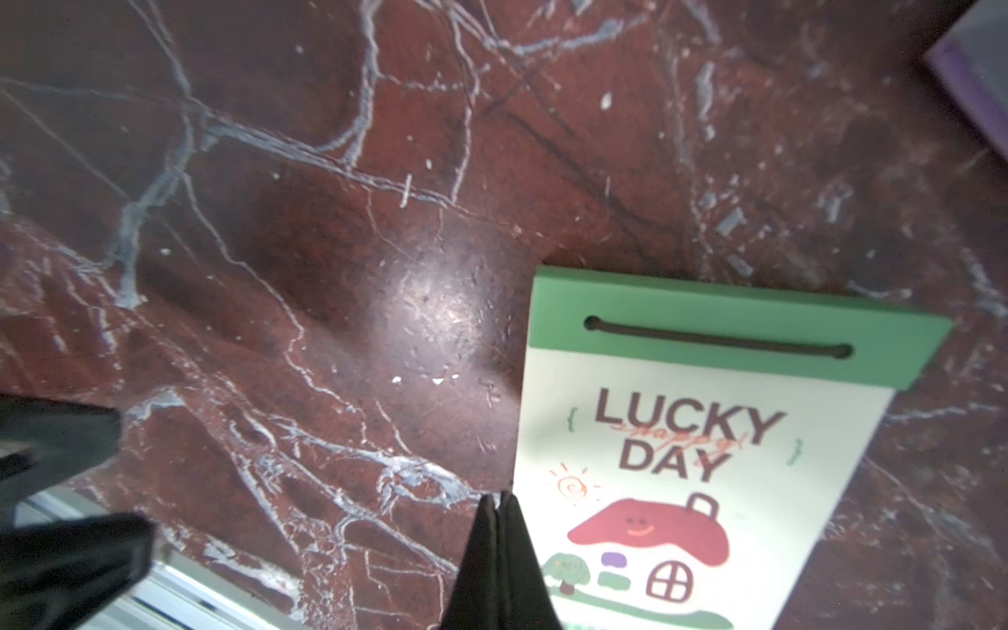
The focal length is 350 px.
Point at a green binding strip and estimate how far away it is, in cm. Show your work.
Position in the image: (894, 335)
Edges: (734, 369), (744, 287)
Span in pixels = sqrt((744 - 734)^2 + (369 - 287)^2) = 83 px
Actual span ≈ 2.0 cm
Depth = focal length * actual span / span in pixels = 350 * 2.0 / 83 = 8.4 cm
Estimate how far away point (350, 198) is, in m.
0.11
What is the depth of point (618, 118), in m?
0.09
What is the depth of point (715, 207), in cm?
9.4
